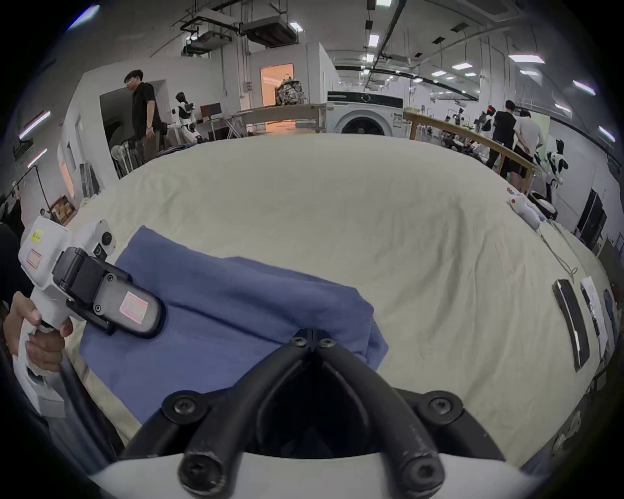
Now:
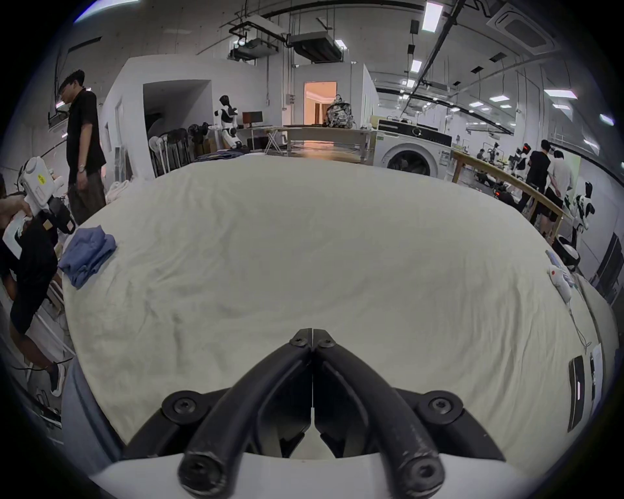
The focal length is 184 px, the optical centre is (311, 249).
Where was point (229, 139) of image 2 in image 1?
[189, 135]
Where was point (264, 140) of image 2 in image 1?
[225, 131]
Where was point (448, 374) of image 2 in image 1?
[358, 276]
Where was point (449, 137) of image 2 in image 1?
[401, 100]
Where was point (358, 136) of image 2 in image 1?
[311, 110]
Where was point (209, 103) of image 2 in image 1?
[165, 102]
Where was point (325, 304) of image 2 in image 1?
[233, 227]
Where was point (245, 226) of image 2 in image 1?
[185, 191]
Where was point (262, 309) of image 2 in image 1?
[184, 240]
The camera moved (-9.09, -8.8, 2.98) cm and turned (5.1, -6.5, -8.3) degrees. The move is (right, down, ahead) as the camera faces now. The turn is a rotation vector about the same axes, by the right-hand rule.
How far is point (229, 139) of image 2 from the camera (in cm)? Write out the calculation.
Match in image 1: (189, 135)
Lens distortion: too large to triangulate
Depth by eye ~ 309.8 cm
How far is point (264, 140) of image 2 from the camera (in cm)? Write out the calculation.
Match in image 1: (225, 131)
Lens distortion: too large to triangulate
Depth by eye ~ 483.0 cm
